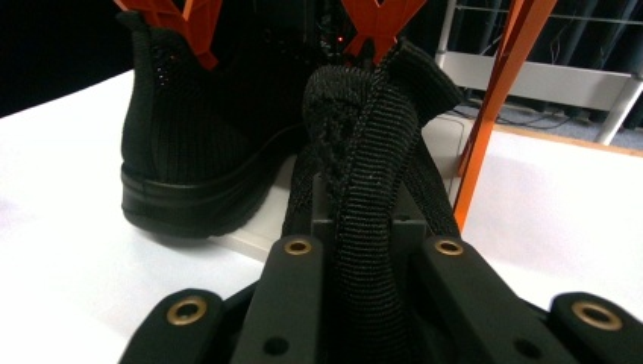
How far is point [243, 228] from me, looking through this camera? Roughly is fine. ~9 inches
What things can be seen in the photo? Black shoes, orange parts, a black gripper, a white table, a pale metal frame and dark curtain-like folds
How much is the distance from point [243, 228] to the heel strap at pixel [363, 182]? Roughly is fine. ~6 inches
how far away is point [181, 235] from point [599, 282]
Roughly is fine. ~10 inches
How far into the scene is the heel strap at pixel [363, 182], counting from the camera? Roughly is fine. ~3 inches
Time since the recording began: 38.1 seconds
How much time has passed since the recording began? 38.1 seconds have passed since the recording began.
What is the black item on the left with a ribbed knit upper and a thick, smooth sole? It is a shoe.
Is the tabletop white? Yes, it is white.
